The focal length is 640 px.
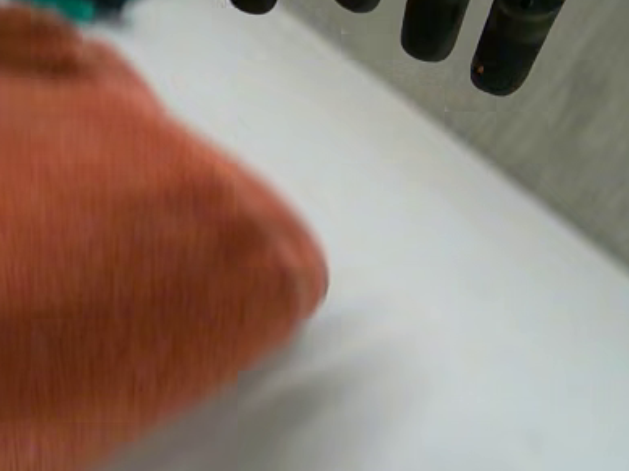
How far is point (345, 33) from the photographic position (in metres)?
0.74

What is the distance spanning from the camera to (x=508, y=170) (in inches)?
25.94

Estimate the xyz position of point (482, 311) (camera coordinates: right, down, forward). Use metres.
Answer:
(0.097, 0.044, 0.387)

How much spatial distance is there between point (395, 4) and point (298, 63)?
6.32 inches

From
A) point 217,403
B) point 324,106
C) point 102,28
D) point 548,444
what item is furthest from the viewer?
point 324,106

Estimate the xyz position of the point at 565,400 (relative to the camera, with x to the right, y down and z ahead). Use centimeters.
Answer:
(13.1, 8.7, 35.5)

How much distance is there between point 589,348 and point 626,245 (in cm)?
22.3

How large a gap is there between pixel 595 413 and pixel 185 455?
0.25 metres

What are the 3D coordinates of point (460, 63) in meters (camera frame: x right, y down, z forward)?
(0.145, -0.174, 0.669)

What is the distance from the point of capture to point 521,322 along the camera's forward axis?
0.40 m

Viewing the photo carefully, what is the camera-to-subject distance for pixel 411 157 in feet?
1.81

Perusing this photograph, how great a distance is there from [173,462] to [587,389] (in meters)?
0.27

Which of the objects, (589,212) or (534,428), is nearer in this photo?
(534,428)

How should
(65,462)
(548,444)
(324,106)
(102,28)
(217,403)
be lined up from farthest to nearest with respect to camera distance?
1. (324,106)
2. (102,28)
3. (548,444)
4. (217,403)
5. (65,462)

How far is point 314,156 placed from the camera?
17.55 inches

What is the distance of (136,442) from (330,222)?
20.9cm

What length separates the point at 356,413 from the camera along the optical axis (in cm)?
26.2

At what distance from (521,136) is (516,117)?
0.02 metres

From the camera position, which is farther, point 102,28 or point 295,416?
point 102,28

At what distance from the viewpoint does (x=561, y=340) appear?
1.352 ft

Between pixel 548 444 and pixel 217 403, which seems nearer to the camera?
pixel 217 403

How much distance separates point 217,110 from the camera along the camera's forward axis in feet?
1.40

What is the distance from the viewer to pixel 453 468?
0.27 meters
